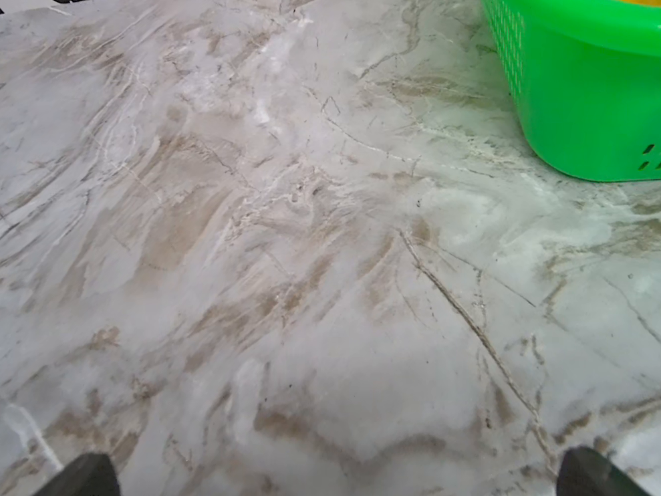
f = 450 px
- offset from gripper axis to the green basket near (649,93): right by 11 centimeters, up by 5 centimeters
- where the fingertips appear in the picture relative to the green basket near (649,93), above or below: below
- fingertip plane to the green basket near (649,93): 10 centimeters
